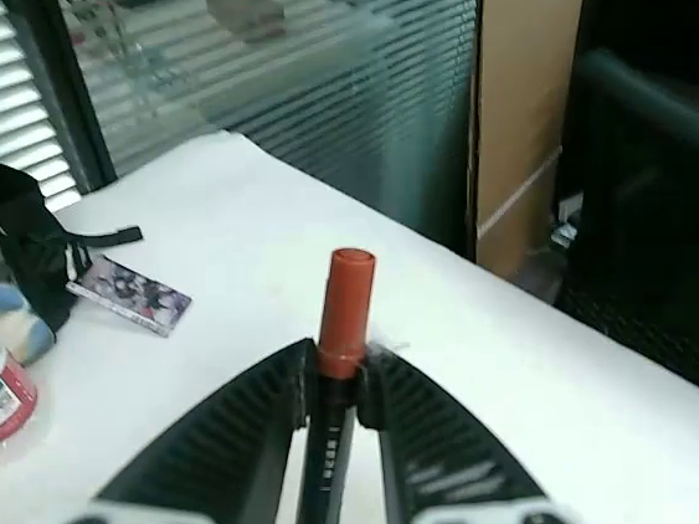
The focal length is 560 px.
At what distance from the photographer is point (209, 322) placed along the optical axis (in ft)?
1.768

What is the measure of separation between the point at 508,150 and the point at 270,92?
66.1cm

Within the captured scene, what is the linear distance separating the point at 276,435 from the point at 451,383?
400mm

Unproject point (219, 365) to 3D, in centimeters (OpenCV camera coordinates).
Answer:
(-11.7, 9.3, 50.3)

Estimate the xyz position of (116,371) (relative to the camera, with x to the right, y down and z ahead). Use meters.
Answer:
(-0.206, 0.097, 0.498)

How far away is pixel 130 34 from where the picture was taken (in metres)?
0.667

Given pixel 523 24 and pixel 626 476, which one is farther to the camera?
pixel 523 24

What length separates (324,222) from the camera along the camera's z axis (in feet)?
2.120

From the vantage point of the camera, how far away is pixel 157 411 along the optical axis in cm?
46.9

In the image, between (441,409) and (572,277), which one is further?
(572,277)

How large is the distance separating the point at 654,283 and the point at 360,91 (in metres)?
0.609

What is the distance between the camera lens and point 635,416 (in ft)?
1.501

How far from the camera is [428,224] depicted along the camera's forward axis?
1.413 meters

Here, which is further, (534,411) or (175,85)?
(175,85)

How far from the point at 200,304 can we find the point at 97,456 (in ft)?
0.545

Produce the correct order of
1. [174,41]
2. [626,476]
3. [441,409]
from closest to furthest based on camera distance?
[441,409]
[626,476]
[174,41]

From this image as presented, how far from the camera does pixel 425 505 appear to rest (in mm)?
82

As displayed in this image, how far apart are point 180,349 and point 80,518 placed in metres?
0.458

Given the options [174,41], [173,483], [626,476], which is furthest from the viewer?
[174,41]

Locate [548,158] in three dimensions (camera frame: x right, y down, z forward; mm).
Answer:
(543, -283, 1526)

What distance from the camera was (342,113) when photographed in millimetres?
998

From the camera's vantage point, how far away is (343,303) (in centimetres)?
13.0

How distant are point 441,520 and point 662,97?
47.7 cm
